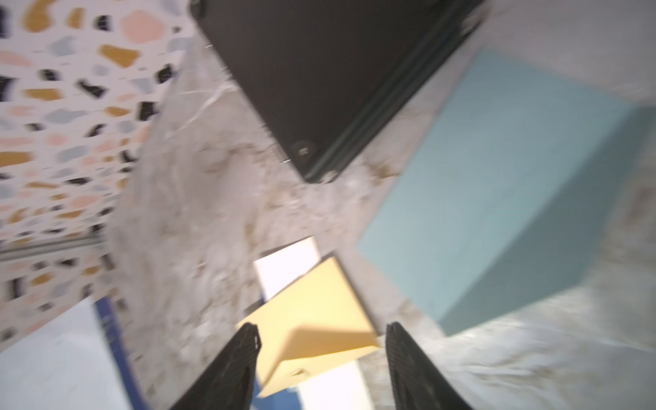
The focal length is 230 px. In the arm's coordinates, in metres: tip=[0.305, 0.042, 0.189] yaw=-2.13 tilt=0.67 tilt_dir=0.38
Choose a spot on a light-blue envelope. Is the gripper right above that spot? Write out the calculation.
Light-blue envelope: pixel (496, 184)
Going straight down, the gripper lands at: (414, 243)
Offset right in the image ≈ 0.066 m
Offset up in the image ≈ 0.059 m
Image right, in the arm's axes = (cos(yaw), sin(yaw)) = (cos(-2.13), sin(-2.13)) = (-0.531, -0.848)
Image up, in the arm's axes = (-sin(yaw), cos(yaw)) = (0.848, -0.531)
Move = offset right × image right + offset up × image up = 0.066 × (-0.531, -0.848) + 0.059 × (0.848, -0.531) = (0.015, -0.087) m
Target = tip + move = (0.305, 0.042) + (0.015, -0.087) = (0.320, -0.045) m
Distance to move = √(0.015² + (-0.087)²) = 0.088 m
Lined up (within 0.02 m)? 0.088 ≥ 0.02, so no
